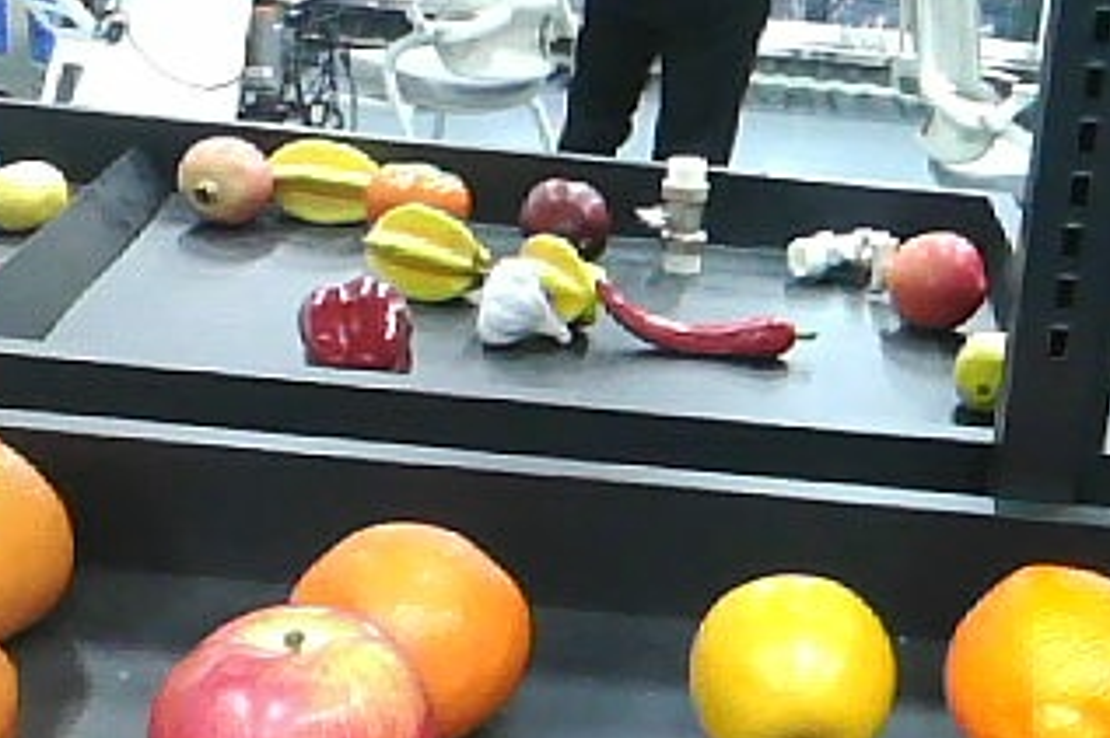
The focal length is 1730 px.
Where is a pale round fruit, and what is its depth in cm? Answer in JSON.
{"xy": [793, 662], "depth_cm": 66.8}
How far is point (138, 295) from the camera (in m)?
1.279
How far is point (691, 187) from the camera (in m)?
1.449
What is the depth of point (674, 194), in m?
1.461
